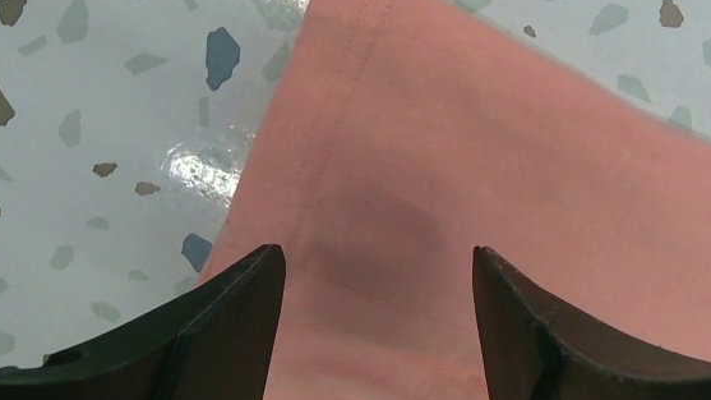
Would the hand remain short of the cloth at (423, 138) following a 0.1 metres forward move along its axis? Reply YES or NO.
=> NO
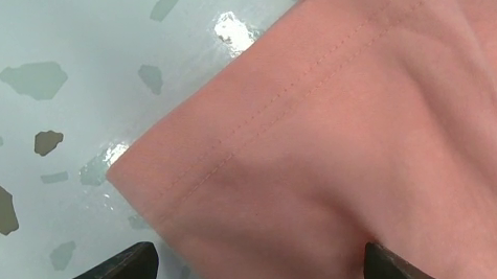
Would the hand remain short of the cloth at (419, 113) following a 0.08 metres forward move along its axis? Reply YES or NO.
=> NO
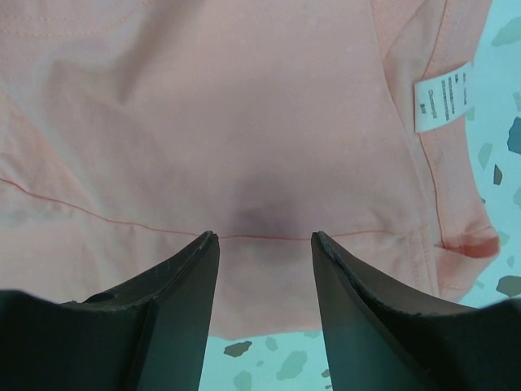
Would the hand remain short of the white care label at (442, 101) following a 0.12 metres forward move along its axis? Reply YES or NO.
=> NO
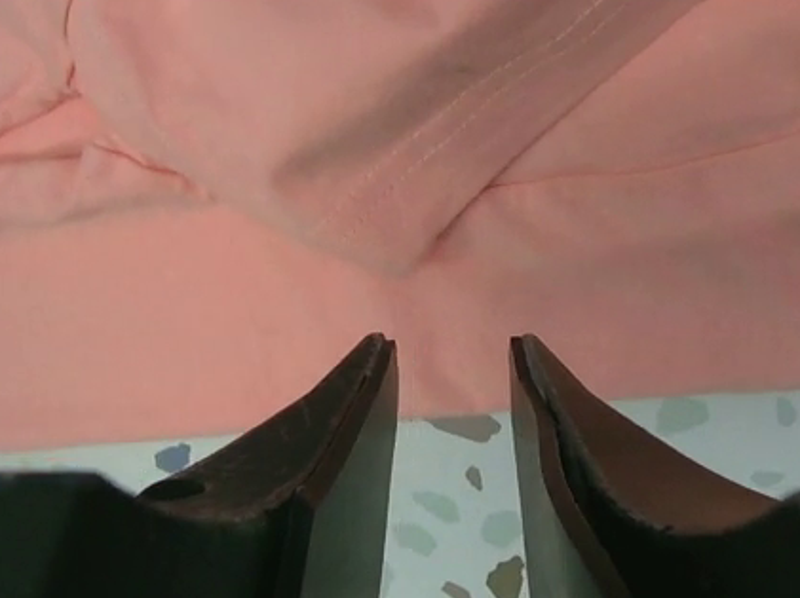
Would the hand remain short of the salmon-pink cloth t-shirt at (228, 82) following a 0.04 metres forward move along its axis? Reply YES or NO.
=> YES
